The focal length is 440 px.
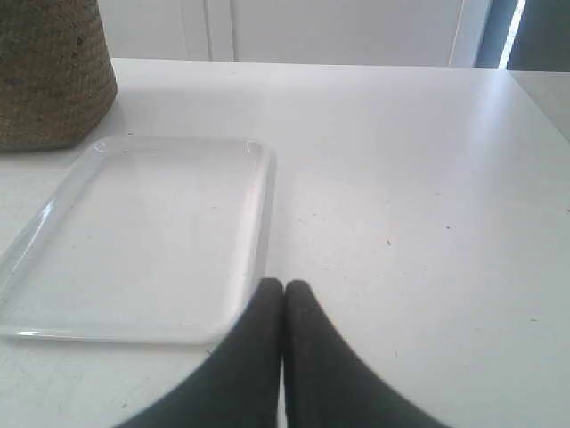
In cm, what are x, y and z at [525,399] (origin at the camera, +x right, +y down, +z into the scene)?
(13.4, 11.3, 24.4)

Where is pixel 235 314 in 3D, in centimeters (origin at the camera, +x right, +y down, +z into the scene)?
(-3.3, 8.1, 29.6)

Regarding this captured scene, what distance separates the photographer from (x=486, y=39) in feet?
2.330

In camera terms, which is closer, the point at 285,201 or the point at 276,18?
the point at 285,201

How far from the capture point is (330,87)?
615mm

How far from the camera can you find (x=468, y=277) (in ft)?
1.044

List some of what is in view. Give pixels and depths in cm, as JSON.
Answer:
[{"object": "basket", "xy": [53, 80], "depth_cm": 42.6}, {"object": "tray", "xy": [134, 232], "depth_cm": 36.9}]

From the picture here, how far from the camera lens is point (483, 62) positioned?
2.387 feet

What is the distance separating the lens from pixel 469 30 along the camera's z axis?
27.98 inches

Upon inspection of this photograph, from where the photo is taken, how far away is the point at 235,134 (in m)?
0.511

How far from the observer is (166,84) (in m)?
0.644

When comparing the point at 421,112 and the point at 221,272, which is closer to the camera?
the point at 221,272

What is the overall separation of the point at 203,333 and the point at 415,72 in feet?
1.689

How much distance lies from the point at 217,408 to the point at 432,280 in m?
0.283

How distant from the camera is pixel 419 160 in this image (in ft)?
1.480

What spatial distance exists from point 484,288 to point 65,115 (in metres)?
0.413

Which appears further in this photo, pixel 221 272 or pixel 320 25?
pixel 320 25

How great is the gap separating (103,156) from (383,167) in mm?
291
